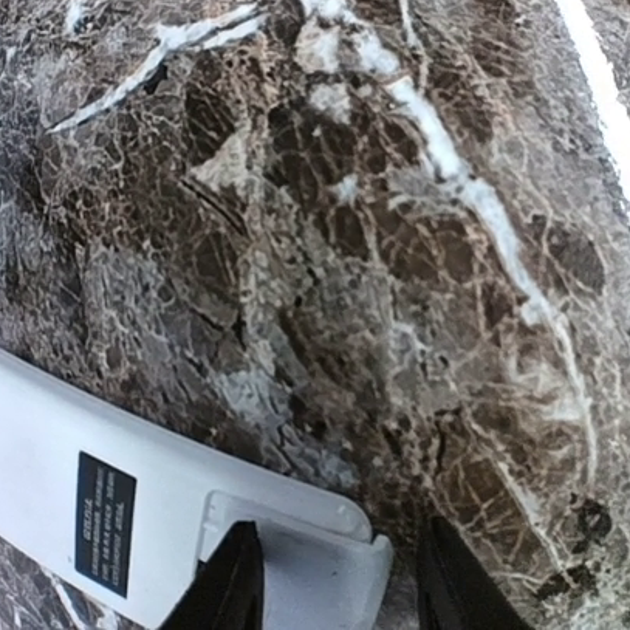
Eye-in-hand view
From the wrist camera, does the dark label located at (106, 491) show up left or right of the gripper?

Left

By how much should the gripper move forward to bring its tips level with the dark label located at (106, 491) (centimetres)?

1.4 centimetres

